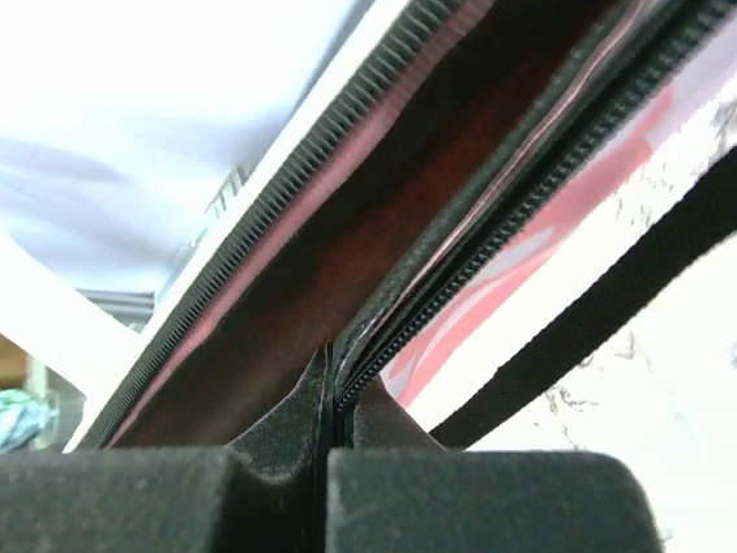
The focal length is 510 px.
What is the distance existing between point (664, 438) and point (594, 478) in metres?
0.297

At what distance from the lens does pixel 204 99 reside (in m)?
0.564

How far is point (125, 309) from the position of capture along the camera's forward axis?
0.775 m

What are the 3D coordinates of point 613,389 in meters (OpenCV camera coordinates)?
(0.145, 0.067, 0.300)

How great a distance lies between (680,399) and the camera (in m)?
0.275

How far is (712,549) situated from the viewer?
25.5 centimetres

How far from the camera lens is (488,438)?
356 mm

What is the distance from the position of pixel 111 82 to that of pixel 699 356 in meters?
0.552

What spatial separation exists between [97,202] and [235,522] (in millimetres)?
682

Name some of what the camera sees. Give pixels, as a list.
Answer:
- black strap (625, 300)

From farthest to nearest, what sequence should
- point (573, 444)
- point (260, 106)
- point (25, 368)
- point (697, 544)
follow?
point (25, 368)
point (260, 106)
point (573, 444)
point (697, 544)

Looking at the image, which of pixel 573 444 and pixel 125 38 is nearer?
pixel 573 444

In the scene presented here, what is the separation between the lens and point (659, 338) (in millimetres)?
286

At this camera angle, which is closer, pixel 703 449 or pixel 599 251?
pixel 703 449

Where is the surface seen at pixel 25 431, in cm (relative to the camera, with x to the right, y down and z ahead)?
(-128.0, 57.6, 187.1)

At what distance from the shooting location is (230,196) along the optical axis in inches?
26.22

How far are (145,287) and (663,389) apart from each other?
719 mm

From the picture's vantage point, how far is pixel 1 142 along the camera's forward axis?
20.71 inches
